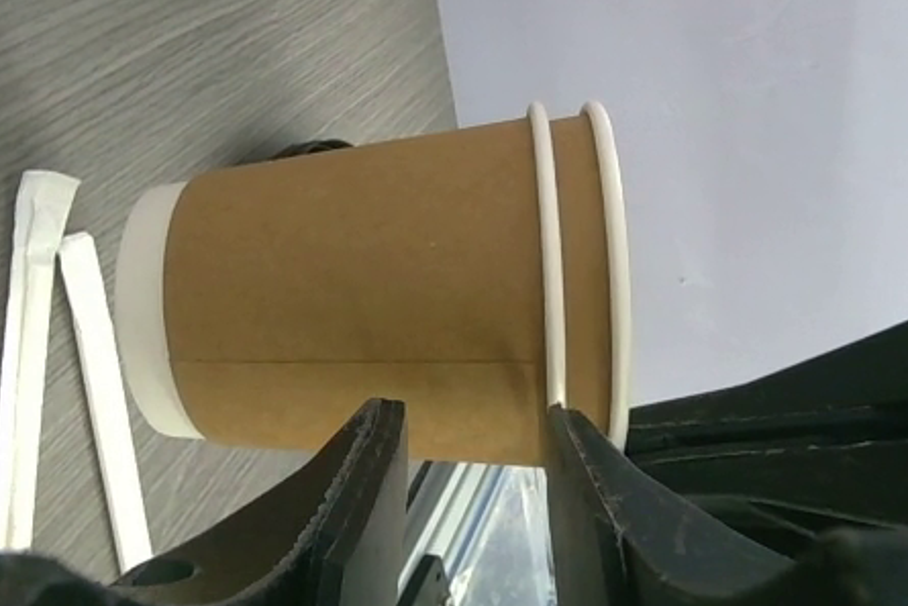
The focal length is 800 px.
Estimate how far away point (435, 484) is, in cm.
53.1
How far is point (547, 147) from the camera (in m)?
0.158
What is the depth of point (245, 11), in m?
0.307
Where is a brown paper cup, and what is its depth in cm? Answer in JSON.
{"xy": [437, 272], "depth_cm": 15.5}
